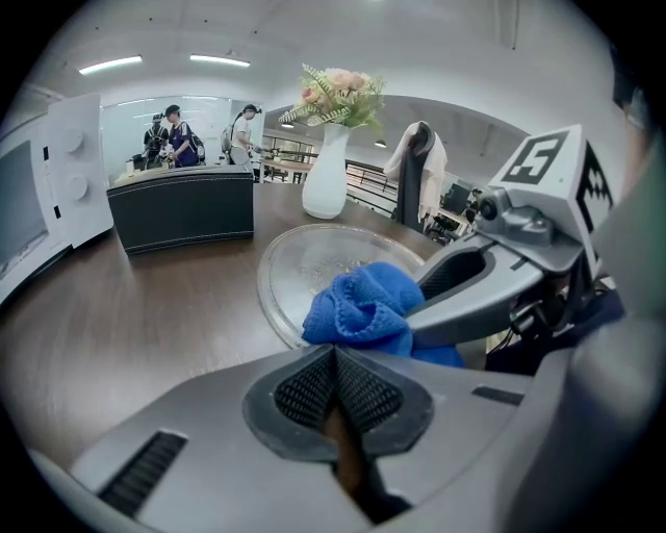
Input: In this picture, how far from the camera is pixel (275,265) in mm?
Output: 180 millimeters
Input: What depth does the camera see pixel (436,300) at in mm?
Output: 93 millimeters
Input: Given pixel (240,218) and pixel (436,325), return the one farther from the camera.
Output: pixel (240,218)
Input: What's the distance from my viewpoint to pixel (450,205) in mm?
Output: 2292 millimeters
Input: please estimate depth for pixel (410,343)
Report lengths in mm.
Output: 89 millimeters
